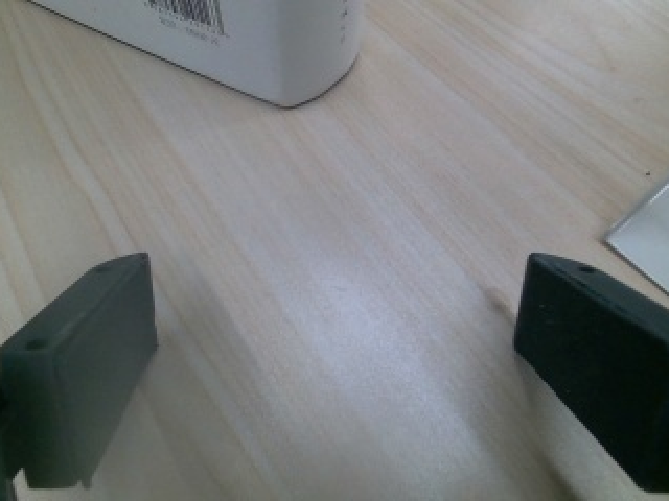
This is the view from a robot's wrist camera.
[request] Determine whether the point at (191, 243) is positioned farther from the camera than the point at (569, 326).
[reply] Yes.
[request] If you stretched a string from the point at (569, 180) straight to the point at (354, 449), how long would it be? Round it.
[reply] 9 centimeters.
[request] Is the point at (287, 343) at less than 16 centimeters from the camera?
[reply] Yes.
